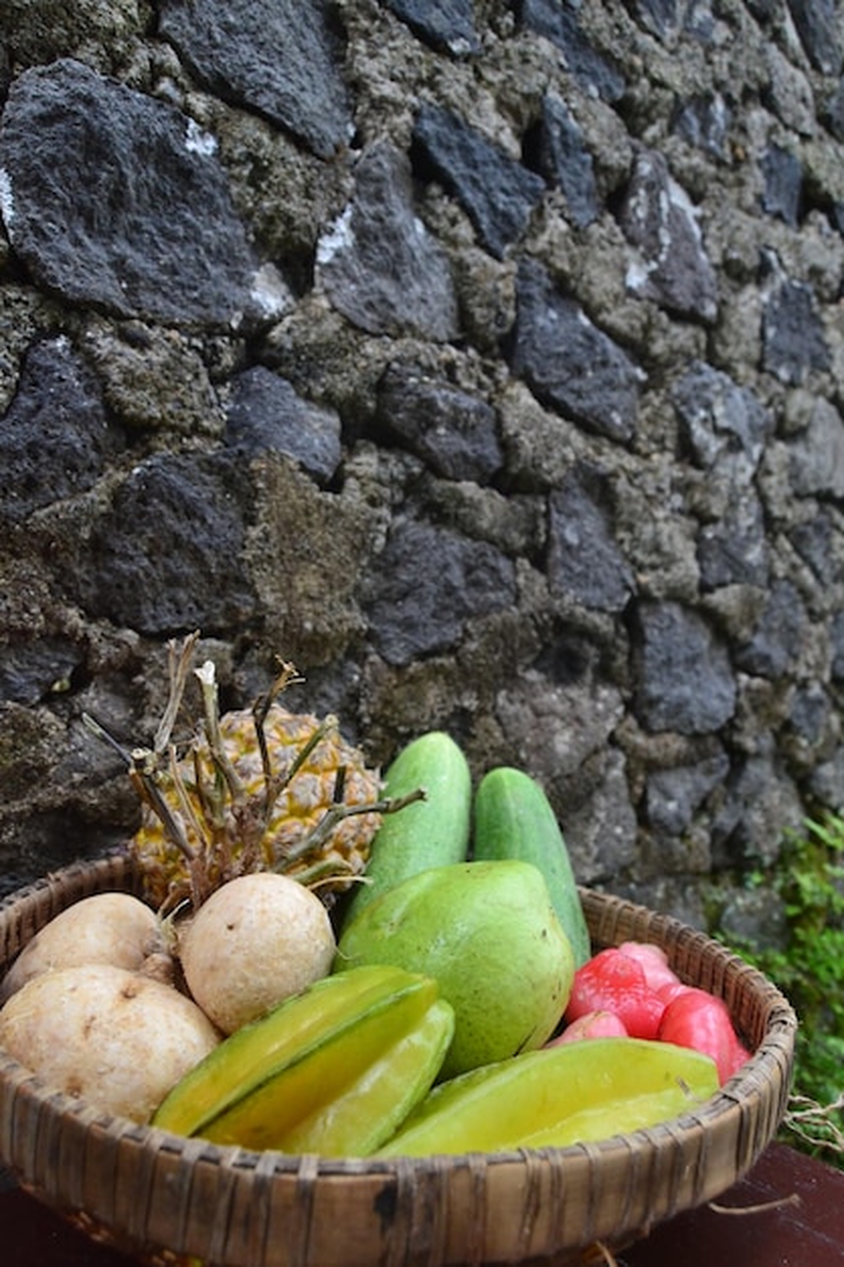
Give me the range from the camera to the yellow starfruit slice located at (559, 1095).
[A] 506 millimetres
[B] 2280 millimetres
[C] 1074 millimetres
[A] 506 millimetres
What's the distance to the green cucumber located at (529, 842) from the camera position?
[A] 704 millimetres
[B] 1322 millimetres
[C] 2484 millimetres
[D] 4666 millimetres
[A] 704 millimetres
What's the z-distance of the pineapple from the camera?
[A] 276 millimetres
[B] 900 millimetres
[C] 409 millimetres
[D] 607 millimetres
[D] 607 millimetres
